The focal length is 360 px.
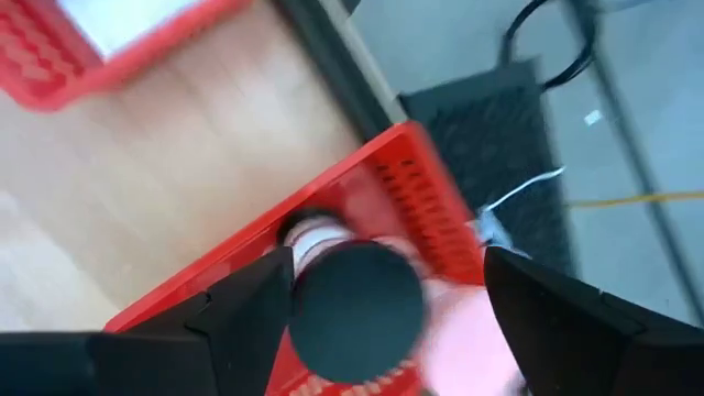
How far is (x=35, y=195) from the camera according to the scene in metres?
0.172

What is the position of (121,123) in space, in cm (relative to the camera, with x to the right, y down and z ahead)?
(-11.8, -3.8, 17.9)

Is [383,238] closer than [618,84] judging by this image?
Yes

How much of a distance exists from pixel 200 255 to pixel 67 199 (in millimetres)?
69

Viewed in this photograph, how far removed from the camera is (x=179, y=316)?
63 millimetres

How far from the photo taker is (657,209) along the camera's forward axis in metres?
1.335

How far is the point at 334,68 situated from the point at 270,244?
103mm

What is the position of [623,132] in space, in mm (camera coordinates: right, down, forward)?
(940, -234, 1238)

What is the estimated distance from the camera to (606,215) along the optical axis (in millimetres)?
1271

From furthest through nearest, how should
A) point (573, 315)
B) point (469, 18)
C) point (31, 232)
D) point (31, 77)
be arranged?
point (469, 18) > point (31, 232) > point (31, 77) > point (573, 315)

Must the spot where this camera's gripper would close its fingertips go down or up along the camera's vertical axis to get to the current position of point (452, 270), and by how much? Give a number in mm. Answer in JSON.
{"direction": "down", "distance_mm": 22}

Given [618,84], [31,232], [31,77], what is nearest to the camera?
[31,77]

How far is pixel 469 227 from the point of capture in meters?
0.178

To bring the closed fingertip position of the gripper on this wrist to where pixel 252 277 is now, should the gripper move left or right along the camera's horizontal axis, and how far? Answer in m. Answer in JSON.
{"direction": "left", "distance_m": 0.034}

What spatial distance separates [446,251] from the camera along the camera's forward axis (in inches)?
7.86

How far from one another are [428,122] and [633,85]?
4.620 feet

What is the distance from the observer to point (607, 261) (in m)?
1.296

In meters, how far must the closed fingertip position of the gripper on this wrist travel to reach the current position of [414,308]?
0.022

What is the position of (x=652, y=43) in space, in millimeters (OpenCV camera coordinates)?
(1044, -546, 1239)

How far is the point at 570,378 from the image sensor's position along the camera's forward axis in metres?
0.070

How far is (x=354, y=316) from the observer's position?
11.4 centimetres

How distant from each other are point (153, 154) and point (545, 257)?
0.262 m

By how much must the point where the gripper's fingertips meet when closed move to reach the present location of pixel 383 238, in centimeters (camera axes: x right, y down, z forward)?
(0.7, 0.5, 11.1)

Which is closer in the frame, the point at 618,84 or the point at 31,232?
the point at 31,232

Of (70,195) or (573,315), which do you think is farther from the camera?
(70,195)

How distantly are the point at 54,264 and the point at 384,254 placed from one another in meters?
0.172

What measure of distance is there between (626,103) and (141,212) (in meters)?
1.521
